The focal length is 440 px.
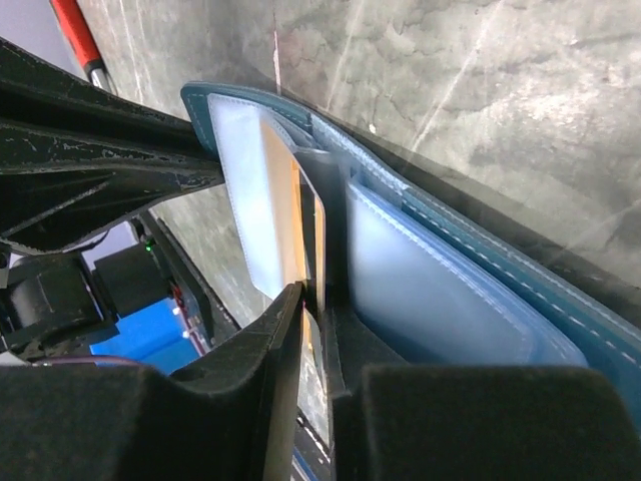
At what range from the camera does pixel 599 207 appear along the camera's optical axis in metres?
0.07

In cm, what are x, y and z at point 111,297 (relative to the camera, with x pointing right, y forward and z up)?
(-19.3, 40.5, -5.2)

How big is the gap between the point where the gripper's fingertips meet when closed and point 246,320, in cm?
15.8

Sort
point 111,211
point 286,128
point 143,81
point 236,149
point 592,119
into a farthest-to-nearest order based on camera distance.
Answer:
1. point 143,81
2. point 111,211
3. point 236,149
4. point 286,128
5. point 592,119

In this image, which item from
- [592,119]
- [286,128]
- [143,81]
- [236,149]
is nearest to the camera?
[592,119]

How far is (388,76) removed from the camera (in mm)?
92

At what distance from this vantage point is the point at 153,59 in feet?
0.76

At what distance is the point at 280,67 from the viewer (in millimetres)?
127

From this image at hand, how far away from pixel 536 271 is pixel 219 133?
0.11 m

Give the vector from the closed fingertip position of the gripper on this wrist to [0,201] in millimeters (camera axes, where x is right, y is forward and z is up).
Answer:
(-110, 4, 31)

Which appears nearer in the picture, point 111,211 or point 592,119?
point 592,119

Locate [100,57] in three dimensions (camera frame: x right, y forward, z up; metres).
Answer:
(-0.177, 0.351, 0.147)

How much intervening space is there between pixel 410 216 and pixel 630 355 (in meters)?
0.05

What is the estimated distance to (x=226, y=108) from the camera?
14.1cm

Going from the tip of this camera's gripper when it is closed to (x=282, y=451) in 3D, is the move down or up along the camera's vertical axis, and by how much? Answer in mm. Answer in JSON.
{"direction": "down", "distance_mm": 31}

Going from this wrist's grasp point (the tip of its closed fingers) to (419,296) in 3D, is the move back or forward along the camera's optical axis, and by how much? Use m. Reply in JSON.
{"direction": "back", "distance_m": 0.054}

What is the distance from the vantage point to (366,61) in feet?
0.31

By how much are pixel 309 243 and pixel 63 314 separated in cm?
32.5

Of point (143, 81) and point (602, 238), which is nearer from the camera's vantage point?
point (602, 238)

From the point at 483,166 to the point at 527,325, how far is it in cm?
3.0

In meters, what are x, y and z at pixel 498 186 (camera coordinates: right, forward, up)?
(0.033, 0.079, 0.010)

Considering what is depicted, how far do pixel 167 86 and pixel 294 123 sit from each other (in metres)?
0.14

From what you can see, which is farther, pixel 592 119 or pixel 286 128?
pixel 286 128

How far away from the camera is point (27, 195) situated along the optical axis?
0.510 feet

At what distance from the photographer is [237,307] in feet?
0.98

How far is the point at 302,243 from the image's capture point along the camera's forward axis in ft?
0.43

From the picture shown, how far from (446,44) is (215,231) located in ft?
0.70
